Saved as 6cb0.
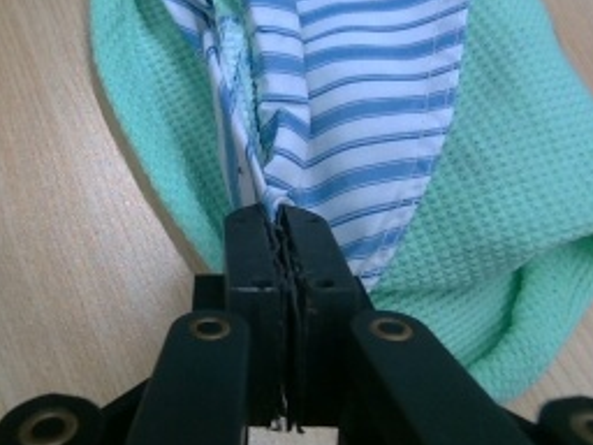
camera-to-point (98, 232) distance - 11.5 cm.
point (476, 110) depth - 13.8 cm.
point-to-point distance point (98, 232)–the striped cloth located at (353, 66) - 7.5 cm.
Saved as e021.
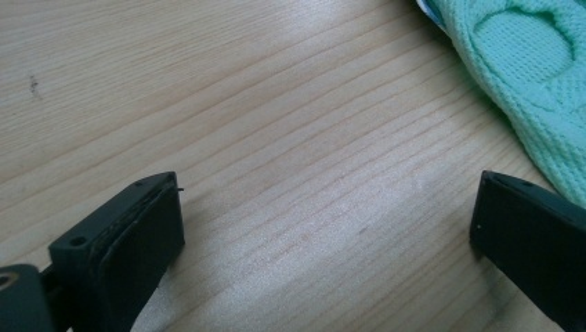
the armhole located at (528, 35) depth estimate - 13.1 cm.
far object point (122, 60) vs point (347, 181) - Point (122, 60).
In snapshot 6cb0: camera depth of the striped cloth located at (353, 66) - 12.8 cm.
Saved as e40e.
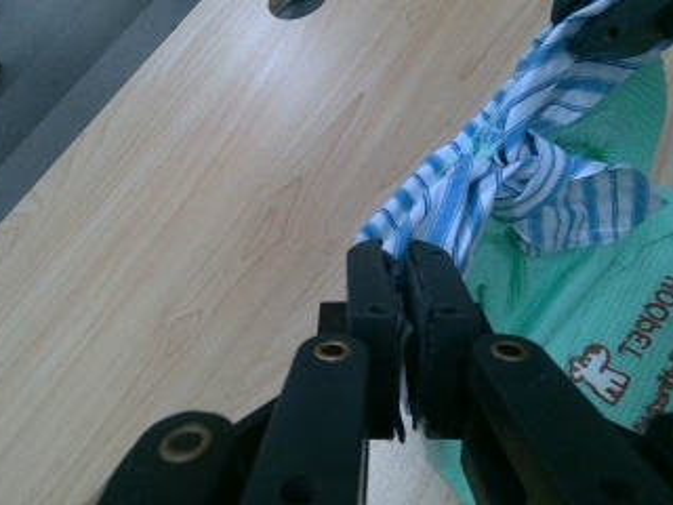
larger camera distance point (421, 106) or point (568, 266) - Point (421, 106).
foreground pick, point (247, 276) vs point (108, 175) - Point (247, 276).
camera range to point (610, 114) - 13.2 cm.
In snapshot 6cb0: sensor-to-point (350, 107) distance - 12.0 cm.
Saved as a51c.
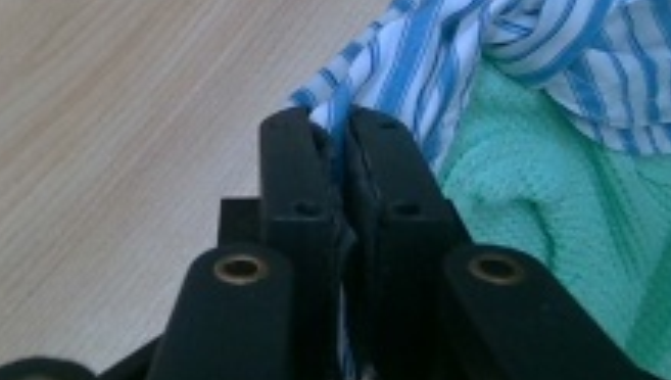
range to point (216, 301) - 6.7 cm.
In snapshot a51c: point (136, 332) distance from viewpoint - 17.7 cm.
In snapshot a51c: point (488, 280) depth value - 7.1 cm.
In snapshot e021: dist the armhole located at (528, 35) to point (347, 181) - 10.8 cm.
